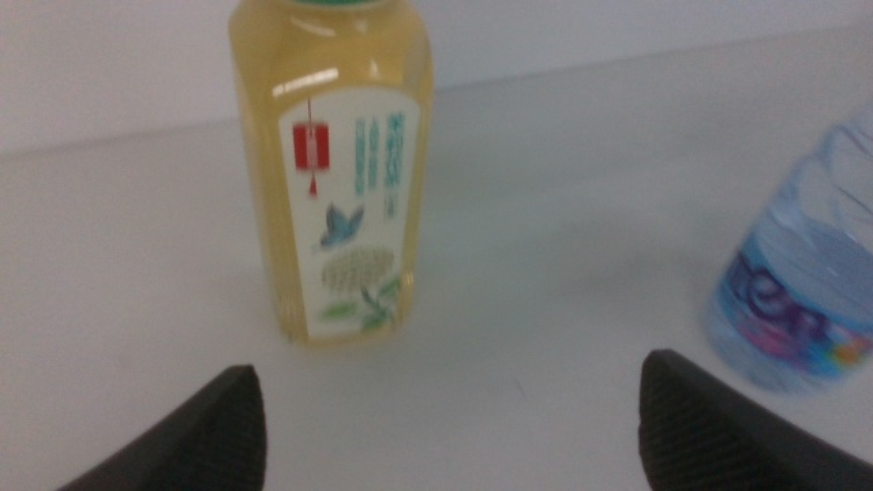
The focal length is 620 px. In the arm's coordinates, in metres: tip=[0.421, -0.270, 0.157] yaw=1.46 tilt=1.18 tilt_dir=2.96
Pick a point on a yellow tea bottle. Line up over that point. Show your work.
Yellow tea bottle: pixel (334, 162)
Where the gripper would land: below the image
Gap right in the image ≈ -0.032 m
Gap up in the image ≈ 0.097 m
Image right, in the arm's axes = (cos(yaw), sin(yaw)) = (cos(1.46), sin(1.46)) = (0.111, 0.994)
Image up, in the arm's axes = (-sin(yaw), cos(yaw)) = (-0.994, 0.111)
Move = gap right × image right + gap up × image up = -0.032 × (0.111, 0.994) + 0.097 × (-0.994, 0.111) = (-0.100, -0.021) m
Target = tip + move = (0.421, -0.270) + (-0.100, -0.021) = (0.321, -0.291) m
Distance to move = √((-0.100)² + (-0.021)²) = 0.102 m
Lined up already (within 0.02 m)? 0.102 ≥ 0.02, so no
